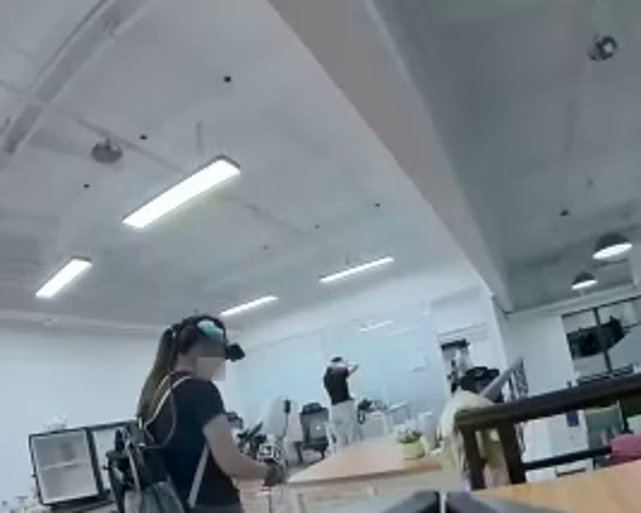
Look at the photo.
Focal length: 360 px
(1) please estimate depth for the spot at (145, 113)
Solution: Roughly 321 centimetres from the viewpoint.
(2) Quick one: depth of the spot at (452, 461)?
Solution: Roughly 114 centimetres from the viewpoint.
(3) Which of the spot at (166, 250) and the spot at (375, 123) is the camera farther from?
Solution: The farther one is the spot at (166, 250).
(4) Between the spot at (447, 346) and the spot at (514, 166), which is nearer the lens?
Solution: The spot at (514, 166) is closest.
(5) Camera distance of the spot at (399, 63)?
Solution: 118 centimetres.
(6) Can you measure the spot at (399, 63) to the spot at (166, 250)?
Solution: It's about 510 centimetres.
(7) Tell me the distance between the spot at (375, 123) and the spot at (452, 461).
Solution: Around 136 centimetres.
